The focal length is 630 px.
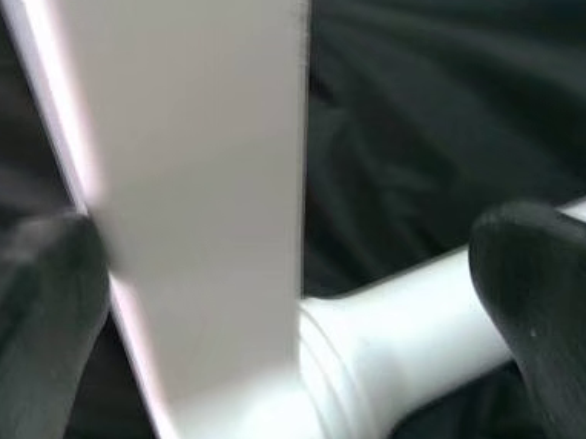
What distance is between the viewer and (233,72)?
78 millimetres

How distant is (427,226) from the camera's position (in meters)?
0.29

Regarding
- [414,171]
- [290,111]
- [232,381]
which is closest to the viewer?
[290,111]

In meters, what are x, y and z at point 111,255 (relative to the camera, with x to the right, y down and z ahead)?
(-0.027, 0.006, 0.093)

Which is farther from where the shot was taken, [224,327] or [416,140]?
[416,140]

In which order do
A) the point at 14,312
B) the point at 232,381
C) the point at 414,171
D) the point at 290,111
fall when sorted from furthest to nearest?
1. the point at 414,171
2. the point at 232,381
3. the point at 290,111
4. the point at 14,312

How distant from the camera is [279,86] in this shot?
8.3 centimetres

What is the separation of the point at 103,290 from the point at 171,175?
0.073 ft

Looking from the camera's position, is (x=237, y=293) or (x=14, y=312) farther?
(x=237, y=293)

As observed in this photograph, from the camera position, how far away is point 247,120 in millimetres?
84

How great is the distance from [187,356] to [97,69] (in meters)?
0.06

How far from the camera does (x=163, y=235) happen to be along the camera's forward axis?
3.63 inches

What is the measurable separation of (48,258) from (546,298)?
0.06m

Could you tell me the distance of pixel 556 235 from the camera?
0.272 ft

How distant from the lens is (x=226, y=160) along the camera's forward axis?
0.09 metres

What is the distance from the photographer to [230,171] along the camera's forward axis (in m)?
0.09

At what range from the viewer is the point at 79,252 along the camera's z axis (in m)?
0.08

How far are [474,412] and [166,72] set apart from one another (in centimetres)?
18.2

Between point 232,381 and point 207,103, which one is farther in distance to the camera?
point 232,381

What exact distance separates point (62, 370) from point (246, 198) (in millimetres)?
35

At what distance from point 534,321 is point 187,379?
0.207 feet

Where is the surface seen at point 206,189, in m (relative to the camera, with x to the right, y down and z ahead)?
(-0.012, -0.004, 0.089)

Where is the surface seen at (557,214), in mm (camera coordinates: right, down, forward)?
(36, -1, 88)
